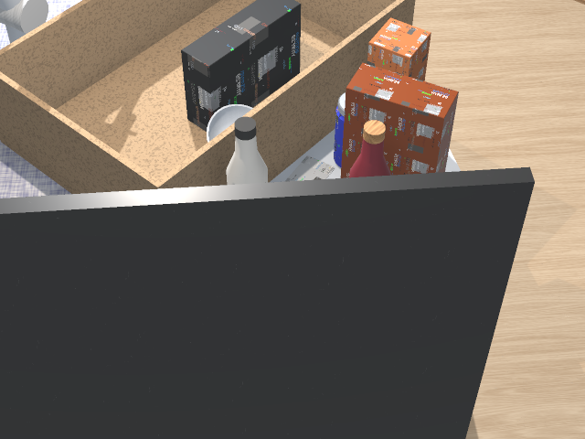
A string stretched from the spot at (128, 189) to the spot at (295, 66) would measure 0.46 m.
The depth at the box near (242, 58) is 1.65 m.
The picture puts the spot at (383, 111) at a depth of 1.44 m.
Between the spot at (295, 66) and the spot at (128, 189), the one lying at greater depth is the spot at (295, 66).
